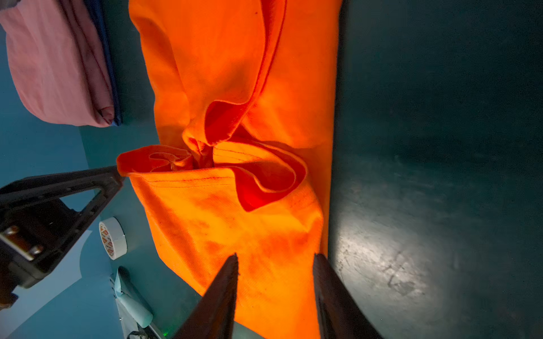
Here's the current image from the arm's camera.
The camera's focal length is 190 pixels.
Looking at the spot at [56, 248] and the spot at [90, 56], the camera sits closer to the spot at [56, 248].
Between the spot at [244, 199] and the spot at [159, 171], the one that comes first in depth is the spot at [244, 199].
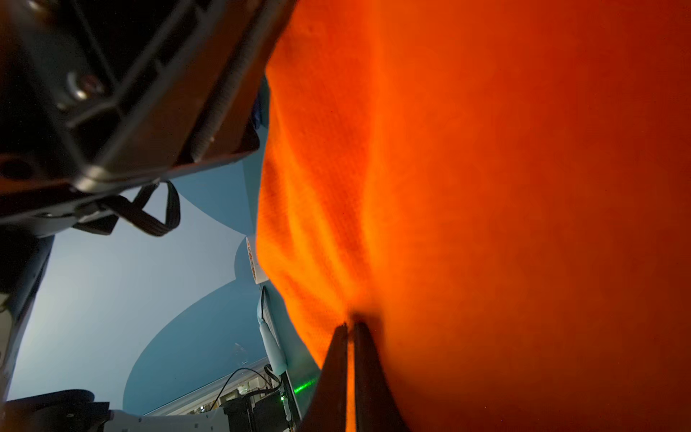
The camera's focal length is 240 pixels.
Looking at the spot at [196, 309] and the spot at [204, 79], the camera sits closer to the spot at [204, 79].
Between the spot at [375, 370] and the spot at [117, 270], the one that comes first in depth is the spot at [375, 370].
